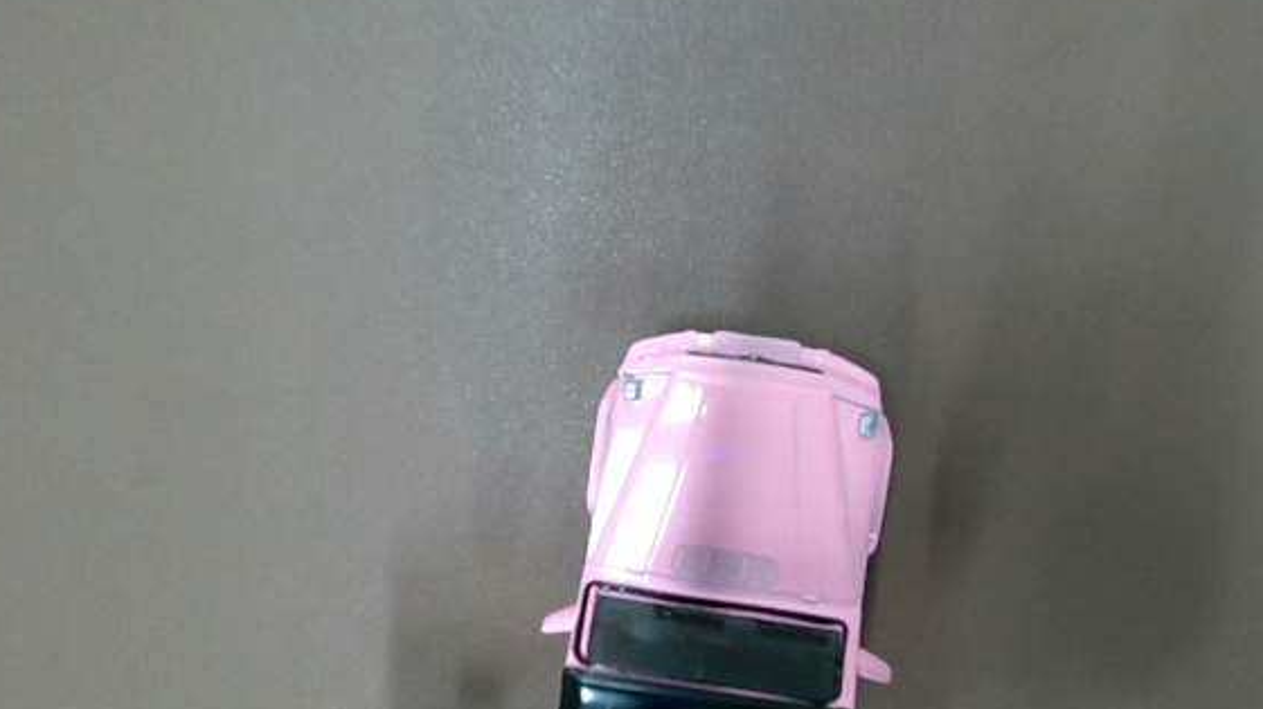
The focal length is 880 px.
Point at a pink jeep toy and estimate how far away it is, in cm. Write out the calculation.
Position in the image: (717, 665)
Endpoints: (570, 634), (858, 644)
Size in the image = sqrt((858 - 570)^2 + (644 - 634)^2) = 288 px
Real size ≈ 4.5 cm
Distance = focal length * real size / size in the image = 880 * 4.5 / 288 = 13.8 cm
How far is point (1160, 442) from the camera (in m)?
0.166
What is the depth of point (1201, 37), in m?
0.158
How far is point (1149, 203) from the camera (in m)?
0.162
